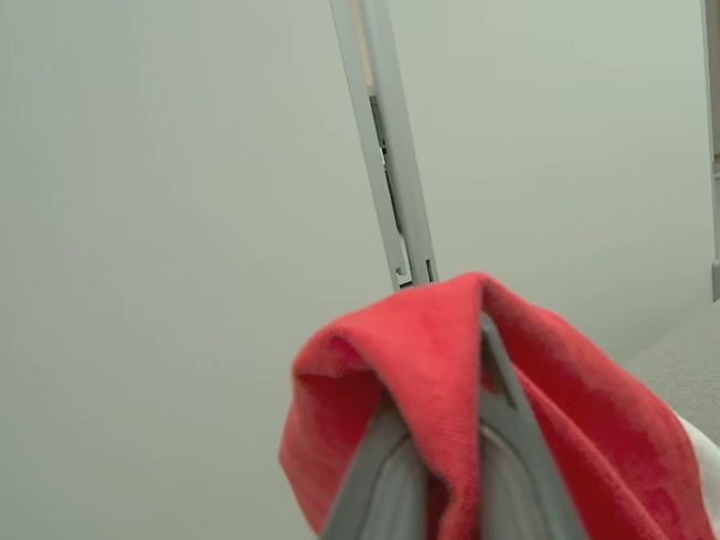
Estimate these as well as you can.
deeper of the spot at pixel column 305, row 160 and the spot at pixel column 657, row 161	The spot at pixel column 657, row 161.
distance the spot at pixel column 459, row 57 to the spot at pixel column 99, row 420	634 mm.
the spot at pixel column 186, row 109 distance from viewpoint	591 mm.
the spot at pixel column 99, row 420 or the spot at pixel column 651, row 169 in front	The spot at pixel column 99, row 420.
range to the spot at pixel column 459, row 57	777 mm.
estimated depth of the spot at pixel column 646, row 262	1068 mm.
line length the spot at pixel column 305, row 160 to the spot at pixel column 651, row 169	770 mm.
